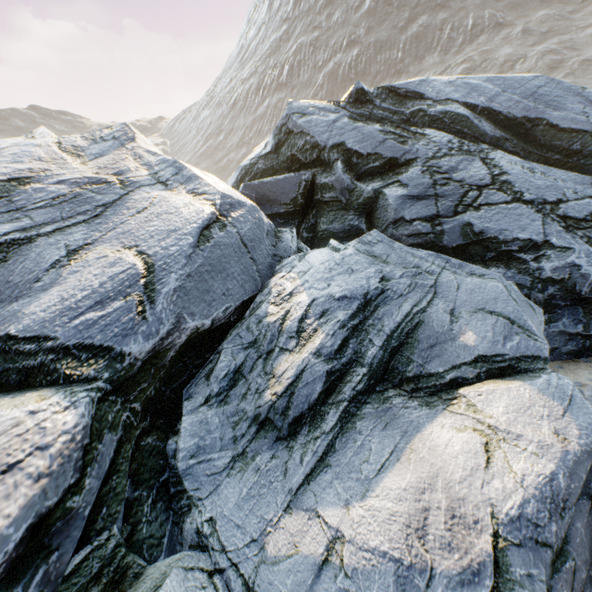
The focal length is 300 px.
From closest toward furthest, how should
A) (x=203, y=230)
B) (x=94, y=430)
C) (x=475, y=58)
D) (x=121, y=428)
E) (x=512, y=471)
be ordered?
1. (x=512, y=471)
2. (x=94, y=430)
3. (x=121, y=428)
4. (x=203, y=230)
5. (x=475, y=58)

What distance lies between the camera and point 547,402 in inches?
148

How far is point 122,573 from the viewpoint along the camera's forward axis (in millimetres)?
3574

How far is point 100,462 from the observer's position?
362 centimetres

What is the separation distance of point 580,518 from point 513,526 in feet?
2.86

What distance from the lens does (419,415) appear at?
416cm

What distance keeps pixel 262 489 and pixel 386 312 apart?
3399 millimetres

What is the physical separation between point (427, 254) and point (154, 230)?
5891 millimetres

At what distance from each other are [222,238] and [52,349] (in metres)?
3.47

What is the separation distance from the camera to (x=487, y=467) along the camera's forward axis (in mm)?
3375

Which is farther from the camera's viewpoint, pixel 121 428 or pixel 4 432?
pixel 121 428

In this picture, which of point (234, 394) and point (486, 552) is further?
point (234, 394)

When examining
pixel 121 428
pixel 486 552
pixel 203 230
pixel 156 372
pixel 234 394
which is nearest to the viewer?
pixel 486 552

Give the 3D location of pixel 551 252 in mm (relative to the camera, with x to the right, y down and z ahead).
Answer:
(6156, -1035, 7125)

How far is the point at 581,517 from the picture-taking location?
10.3 ft

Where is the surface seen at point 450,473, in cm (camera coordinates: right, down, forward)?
(178, 204, 341)

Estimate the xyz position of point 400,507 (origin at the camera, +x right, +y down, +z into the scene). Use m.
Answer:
(1.16, 2.36, 3.31)

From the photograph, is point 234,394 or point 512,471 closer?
point 512,471

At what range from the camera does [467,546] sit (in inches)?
112

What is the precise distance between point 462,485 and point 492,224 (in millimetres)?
6753

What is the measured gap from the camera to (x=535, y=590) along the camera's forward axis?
2602 mm

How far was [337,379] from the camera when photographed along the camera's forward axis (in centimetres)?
469

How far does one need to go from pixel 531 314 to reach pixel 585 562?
11.6ft
